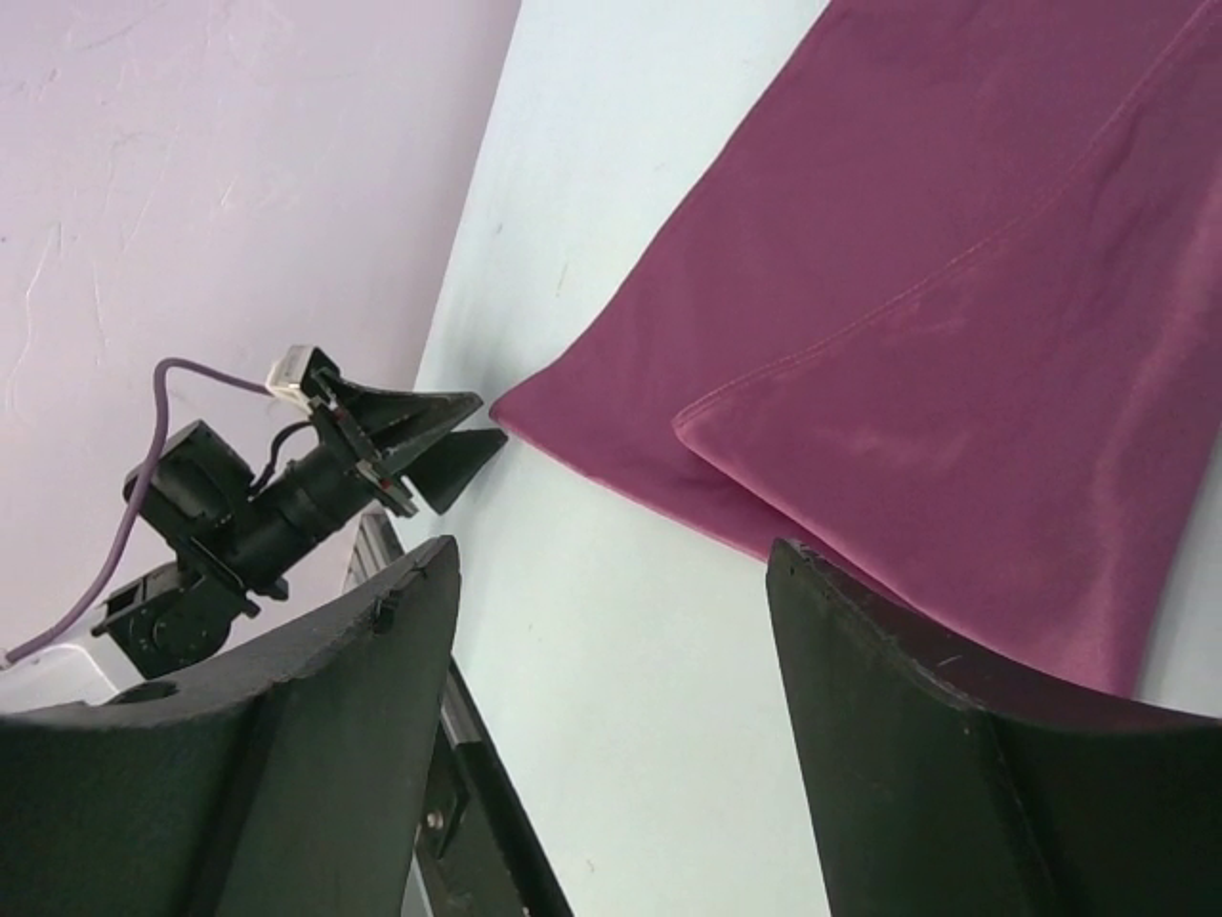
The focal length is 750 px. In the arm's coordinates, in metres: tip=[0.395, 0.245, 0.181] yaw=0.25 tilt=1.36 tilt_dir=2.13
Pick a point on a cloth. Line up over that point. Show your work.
Cloth: at (913, 342)
Where the gripper would land: (1027, 588)
Error right in the image: about -0.028 m
Error up in the image: about 0.098 m
Image right, in the arm's axes = (cos(yaw), sin(yaw)) = (cos(0.25), sin(0.25)) = (0.969, 0.247)
Image up, in the arm's axes = (-sin(yaw), cos(yaw)) = (-0.247, 0.969)
Move = error right * image right + error up * image up = -0.028 * (0.969, 0.247) + 0.098 * (-0.247, 0.969) = (-0.051, 0.088) m
Target = tip + move = (0.395, 0.245) + (-0.051, 0.088) = (0.344, 0.333) m
Length of the move = sqrt((-0.051)^2 + 0.088^2) = 0.102 m
Already lined up (within 0.02 m)? 0.102 >= 0.02, so no
